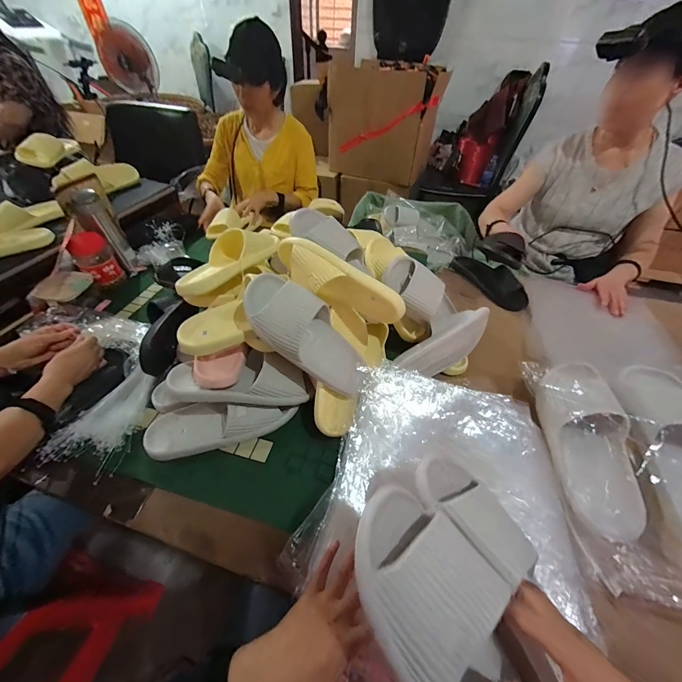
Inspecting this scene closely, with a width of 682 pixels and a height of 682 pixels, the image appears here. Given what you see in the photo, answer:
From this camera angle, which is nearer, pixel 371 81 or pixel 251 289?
pixel 251 289

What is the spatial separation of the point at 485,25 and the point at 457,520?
240.4 centimetres

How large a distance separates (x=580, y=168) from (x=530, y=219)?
185 millimetres

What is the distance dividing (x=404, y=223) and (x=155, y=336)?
2.873 feet

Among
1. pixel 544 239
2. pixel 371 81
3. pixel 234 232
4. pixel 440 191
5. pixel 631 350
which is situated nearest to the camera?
pixel 234 232

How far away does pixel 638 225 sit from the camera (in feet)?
2.92

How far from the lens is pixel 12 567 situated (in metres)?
0.46

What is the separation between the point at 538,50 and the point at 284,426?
7.598ft

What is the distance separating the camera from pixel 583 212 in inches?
35.65

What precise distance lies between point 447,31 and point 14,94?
2093 mm

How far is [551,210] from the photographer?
95.9 cm

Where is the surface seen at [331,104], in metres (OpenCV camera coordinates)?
(-0.052, -1.260, 1.584)

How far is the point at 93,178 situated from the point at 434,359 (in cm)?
102.8

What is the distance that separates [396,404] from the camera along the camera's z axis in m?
0.53

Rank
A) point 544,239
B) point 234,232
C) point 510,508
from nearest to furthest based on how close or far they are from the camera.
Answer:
point 510,508
point 234,232
point 544,239

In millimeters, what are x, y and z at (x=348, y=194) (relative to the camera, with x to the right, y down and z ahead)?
(45, -906, 1833)

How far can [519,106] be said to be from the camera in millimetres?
1578

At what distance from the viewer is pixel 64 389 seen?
542 mm

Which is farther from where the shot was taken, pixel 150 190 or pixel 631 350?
pixel 150 190

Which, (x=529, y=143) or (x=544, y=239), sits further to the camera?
(x=529, y=143)

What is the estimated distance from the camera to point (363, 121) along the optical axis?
158.3 centimetres

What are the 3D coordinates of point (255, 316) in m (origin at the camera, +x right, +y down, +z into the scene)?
(-0.135, -0.039, 0.471)

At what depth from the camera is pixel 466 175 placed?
1855 millimetres
